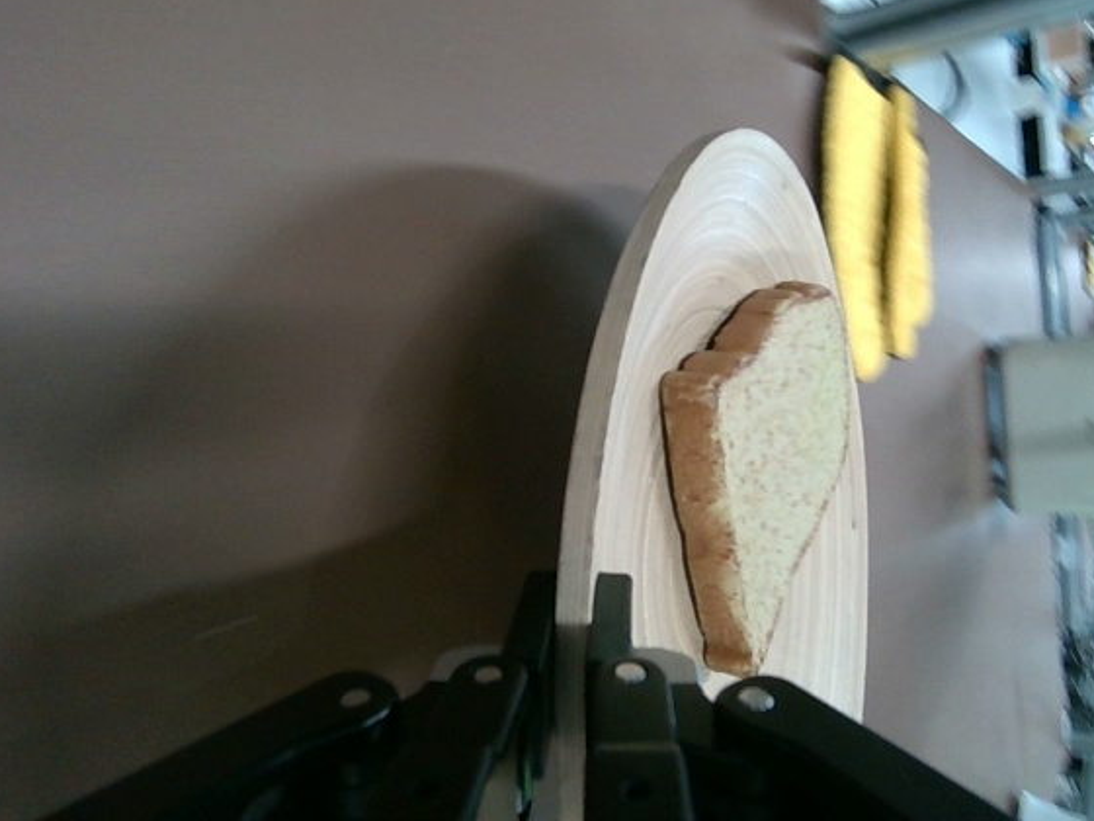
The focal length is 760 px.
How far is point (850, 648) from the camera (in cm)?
36.4
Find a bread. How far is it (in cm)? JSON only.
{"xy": [755, 409], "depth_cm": 24.4}
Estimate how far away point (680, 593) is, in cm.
24.2
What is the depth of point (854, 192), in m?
0.548
